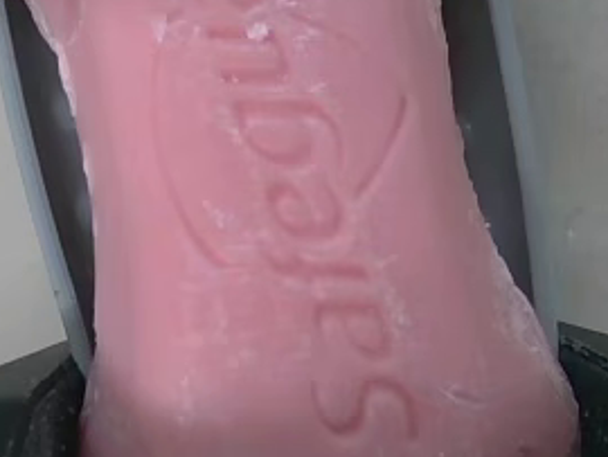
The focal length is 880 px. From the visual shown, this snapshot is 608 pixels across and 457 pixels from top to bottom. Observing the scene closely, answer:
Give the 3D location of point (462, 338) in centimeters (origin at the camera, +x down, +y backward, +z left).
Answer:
(1.0, -7.9, -1.4)

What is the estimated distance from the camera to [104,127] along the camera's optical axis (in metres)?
0.082

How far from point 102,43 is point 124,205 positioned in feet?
0.049

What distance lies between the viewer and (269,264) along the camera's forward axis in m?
0.077

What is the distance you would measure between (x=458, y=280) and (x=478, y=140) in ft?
0.082

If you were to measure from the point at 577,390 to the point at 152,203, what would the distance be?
0.150 ft

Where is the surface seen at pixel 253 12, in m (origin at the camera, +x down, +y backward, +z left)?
(-0.019, -0.079, 0.005)

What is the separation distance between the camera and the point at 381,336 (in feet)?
0.253

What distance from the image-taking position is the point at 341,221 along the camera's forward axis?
0.256 ft

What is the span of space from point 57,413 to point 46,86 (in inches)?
1.34

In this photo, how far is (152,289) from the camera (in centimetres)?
7.9

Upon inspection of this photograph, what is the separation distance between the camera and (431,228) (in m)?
0.080

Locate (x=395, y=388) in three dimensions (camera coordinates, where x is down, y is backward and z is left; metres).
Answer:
(0.014, -0.077, -0.008)

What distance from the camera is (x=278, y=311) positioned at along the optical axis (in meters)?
0.077

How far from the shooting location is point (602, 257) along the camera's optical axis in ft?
0.412

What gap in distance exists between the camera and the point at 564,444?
8.4 centimetres
